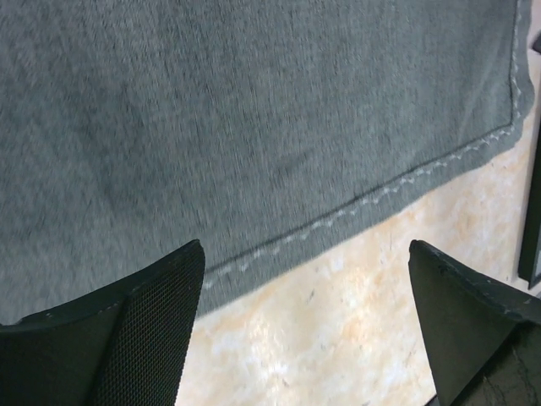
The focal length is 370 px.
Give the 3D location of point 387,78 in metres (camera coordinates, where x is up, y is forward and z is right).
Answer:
(0.088, 0.249, 0.082)

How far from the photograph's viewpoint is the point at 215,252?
213 millimetres

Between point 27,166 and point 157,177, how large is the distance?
52 mm

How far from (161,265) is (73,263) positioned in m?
0.08

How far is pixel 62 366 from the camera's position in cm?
6.7

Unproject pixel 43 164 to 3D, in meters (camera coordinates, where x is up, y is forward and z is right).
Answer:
(0.016, 0.161, -0.094)

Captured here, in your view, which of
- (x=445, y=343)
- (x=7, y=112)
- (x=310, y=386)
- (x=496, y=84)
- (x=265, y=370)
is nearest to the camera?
(x=445, y=343)

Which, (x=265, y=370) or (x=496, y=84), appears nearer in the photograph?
(x=265, y=370)

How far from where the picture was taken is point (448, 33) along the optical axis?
0.27 meters

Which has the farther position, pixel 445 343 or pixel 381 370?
pixel 381 370

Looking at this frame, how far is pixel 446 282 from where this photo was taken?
0.10 meters

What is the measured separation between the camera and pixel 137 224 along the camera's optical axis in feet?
0.61

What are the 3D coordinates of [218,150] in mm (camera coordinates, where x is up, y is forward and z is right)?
(28, 199, -27)

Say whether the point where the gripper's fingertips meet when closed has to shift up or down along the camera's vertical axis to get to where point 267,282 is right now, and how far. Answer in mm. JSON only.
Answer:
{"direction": "down", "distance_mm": 31}

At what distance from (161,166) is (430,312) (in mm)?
138

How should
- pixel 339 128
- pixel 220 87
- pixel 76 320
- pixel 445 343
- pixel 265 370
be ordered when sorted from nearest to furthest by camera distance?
pixel 76 320 → pixel 445 343 → pixel 220 87 → pixel 339 128 → pixel 265 370

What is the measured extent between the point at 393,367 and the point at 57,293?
0.997ft

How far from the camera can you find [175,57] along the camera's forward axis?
0.580 feet

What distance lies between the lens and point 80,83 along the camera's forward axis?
16.1 cm

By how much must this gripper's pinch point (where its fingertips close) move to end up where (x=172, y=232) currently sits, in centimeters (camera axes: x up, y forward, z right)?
(0.4, 4.9, -6.6)

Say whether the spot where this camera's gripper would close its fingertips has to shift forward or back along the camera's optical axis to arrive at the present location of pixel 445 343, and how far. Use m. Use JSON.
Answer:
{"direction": "back", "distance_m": 0.043}

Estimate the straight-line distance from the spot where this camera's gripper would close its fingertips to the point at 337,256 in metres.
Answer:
0.13

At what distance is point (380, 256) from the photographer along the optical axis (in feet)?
0.97

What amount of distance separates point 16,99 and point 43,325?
0.387ft

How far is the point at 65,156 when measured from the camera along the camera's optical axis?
164 millimetres

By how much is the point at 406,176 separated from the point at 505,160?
0.17 m
